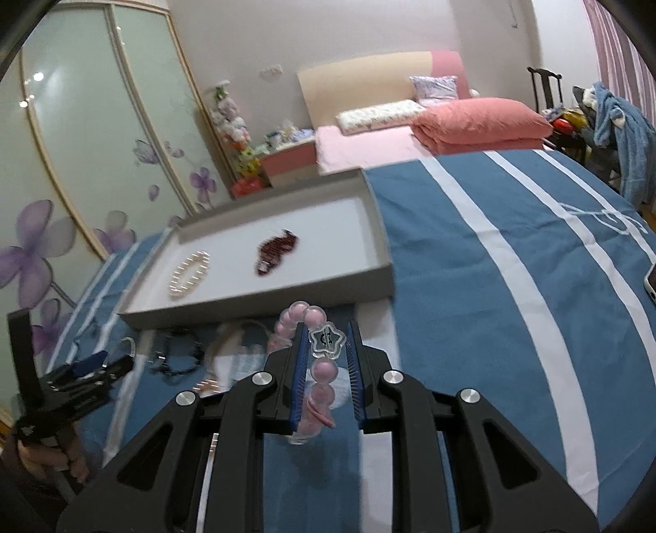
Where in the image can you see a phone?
(650, 283)

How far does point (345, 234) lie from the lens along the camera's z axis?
0.277m

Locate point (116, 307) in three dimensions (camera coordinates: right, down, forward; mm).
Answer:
(-359, 69, 314)

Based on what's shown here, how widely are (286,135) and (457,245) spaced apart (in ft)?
6.660

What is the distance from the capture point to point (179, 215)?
141.6 cm

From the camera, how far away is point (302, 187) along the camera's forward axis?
34.9 centimetres

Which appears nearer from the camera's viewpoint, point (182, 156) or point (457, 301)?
point (457, 301)

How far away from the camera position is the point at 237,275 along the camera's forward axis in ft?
0.901

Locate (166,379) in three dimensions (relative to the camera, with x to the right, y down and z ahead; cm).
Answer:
(-15.5, 11.0, 19.0)

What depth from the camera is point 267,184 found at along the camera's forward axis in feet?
6.741

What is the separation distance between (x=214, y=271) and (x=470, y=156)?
44.4 centimetres

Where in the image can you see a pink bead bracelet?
(317,369)

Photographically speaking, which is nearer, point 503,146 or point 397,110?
point 503,146

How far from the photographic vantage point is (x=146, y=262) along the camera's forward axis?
31.2 centimetres

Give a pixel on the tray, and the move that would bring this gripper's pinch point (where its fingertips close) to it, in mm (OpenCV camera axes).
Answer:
(263, 301), offset (-53, -8, 69)

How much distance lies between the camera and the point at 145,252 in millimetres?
428

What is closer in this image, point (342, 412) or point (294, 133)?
point (342, 412)

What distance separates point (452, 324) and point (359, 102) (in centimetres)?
216.4

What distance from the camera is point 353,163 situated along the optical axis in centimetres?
122.6

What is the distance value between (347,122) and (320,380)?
6.074 ft
